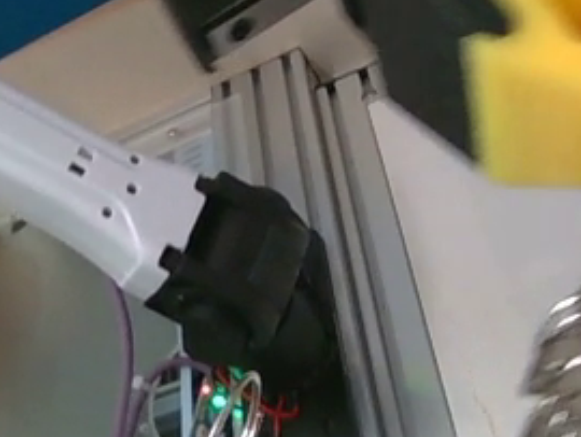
If you measured from the camera, would the point at (59, 125) or the point at (577, 61) be closer? Use a full sentence.

Depth-wise, of the point at (59, 125) and the point at (577, 61), the nearer is the point at (577, 61).

Is an aluminium rail in the frame? Yes or no?

Yes

depth from camera for the point at (287, 121)
Tell me briefly.

Measured from the camera, the point at (287, 121) is 698mm away.

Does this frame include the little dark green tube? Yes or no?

No

